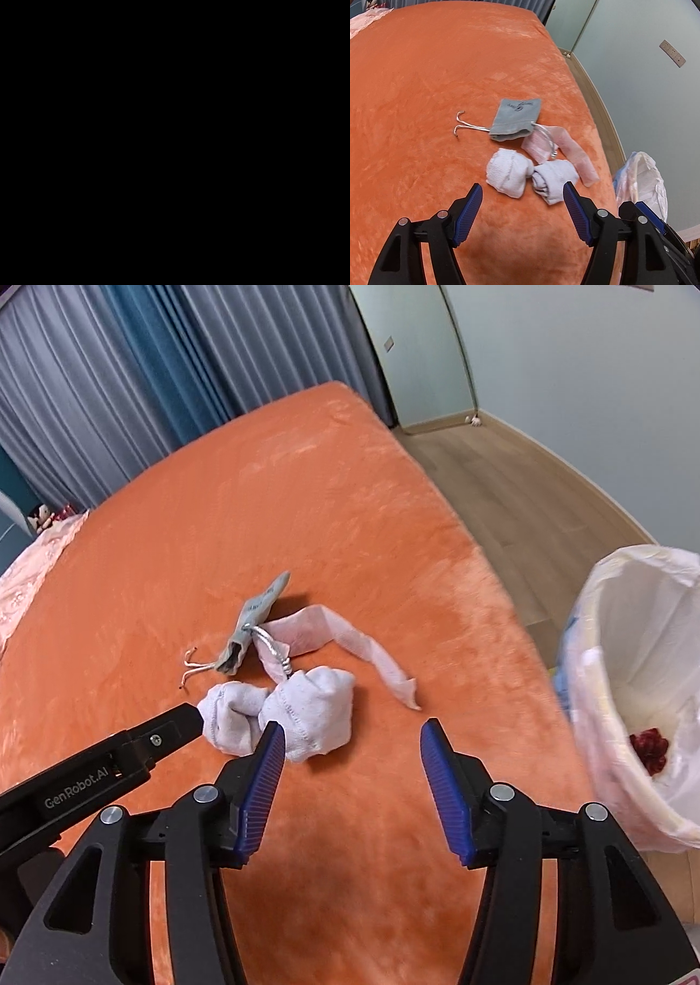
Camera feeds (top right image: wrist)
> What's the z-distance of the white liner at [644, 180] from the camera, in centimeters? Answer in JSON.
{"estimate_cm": 35.5}
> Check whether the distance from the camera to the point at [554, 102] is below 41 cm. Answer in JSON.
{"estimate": true}
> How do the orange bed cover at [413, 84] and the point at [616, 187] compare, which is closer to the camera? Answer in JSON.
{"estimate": "orange bed cover at [413, 84]"}
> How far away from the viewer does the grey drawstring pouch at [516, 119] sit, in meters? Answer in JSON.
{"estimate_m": 0.222}
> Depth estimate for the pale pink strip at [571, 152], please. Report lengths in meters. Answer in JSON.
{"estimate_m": 0.235}
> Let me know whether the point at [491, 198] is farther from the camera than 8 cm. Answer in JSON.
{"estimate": true}
